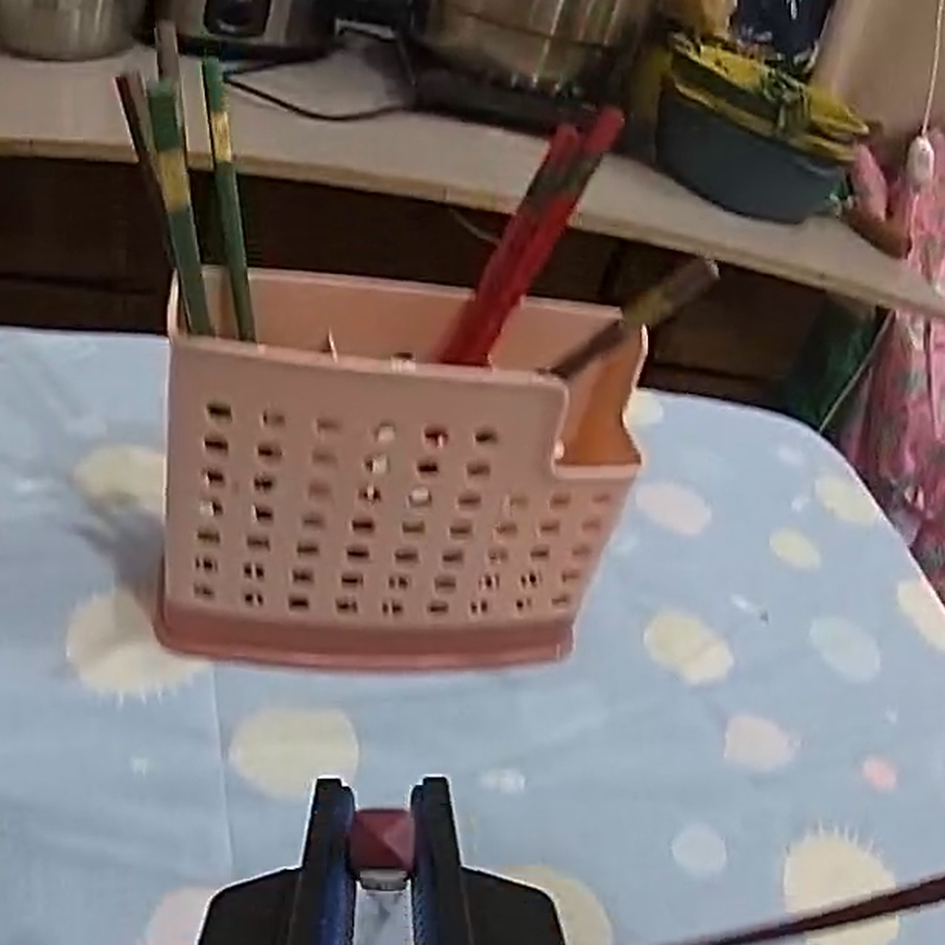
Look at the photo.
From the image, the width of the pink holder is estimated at 17.7 centimeters.
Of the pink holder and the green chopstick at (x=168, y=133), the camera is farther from the pink holder.
